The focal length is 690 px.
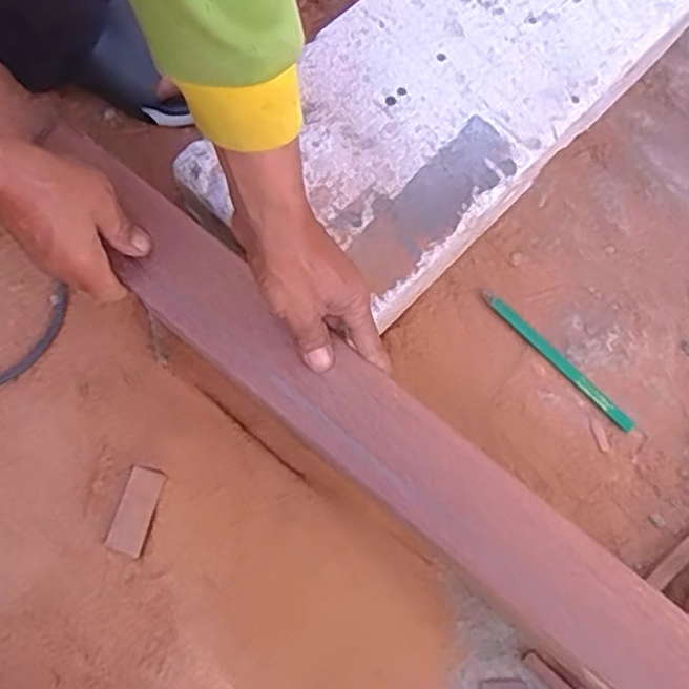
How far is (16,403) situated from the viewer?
585mm

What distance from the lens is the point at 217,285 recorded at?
1.565 ft

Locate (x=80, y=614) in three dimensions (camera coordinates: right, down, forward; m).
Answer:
(-0.204, 0.209, 0.536)

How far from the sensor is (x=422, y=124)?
540 millimetres

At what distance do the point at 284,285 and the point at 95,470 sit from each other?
0.880 ft

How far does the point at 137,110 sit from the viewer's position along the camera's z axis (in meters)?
0.652

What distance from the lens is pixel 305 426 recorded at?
0.459 m

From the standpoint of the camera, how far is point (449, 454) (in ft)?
1.472

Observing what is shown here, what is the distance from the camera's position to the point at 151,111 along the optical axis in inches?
25.36

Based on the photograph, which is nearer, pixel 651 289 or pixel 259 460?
pixel 259 460

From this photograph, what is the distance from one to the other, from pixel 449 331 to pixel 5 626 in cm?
42.6

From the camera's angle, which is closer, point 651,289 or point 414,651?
point 414,651

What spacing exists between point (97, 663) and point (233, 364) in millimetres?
261

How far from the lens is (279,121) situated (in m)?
0.338

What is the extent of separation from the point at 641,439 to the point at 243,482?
0.340 m

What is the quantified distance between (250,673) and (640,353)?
0.418m

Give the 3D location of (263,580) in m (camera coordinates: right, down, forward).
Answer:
(-0.063, 0.182, 0.535)

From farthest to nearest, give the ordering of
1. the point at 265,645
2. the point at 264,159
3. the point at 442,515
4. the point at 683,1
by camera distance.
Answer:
the point at 683,1 → the point at 265,645 → the point at 442,515 → the point at 264,159

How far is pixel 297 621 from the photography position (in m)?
0.529

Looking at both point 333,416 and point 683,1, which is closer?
point 333,416

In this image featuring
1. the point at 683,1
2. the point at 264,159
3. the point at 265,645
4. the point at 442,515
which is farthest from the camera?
the point at 683,1

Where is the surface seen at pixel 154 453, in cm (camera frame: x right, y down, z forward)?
(-15.3, 8.8, 56.0)

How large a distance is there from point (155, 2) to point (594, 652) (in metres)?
0.428
